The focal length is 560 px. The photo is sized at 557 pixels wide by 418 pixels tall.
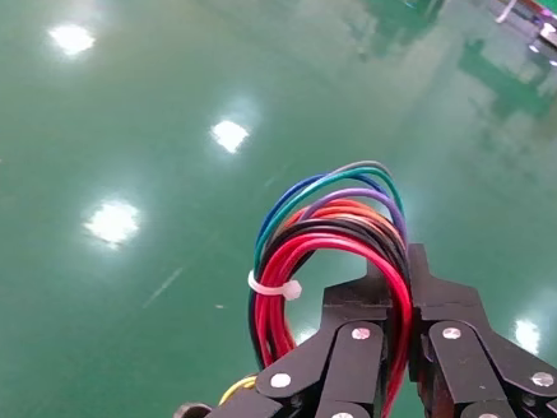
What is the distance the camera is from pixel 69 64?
1599mm

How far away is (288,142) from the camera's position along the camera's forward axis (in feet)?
5.509

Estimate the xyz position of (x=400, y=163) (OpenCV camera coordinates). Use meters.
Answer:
(0.403, -0.147, 1.799)

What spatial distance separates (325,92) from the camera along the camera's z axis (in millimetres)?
1977

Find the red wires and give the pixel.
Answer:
(326, 236)

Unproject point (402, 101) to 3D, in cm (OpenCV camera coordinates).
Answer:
(47.9, -41.3, 212.9)

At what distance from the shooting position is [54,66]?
5.150ft

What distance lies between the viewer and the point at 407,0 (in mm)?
2998

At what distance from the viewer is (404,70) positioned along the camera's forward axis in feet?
7.682

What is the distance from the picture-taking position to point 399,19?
9.007 feet

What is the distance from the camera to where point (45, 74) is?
5.028ft
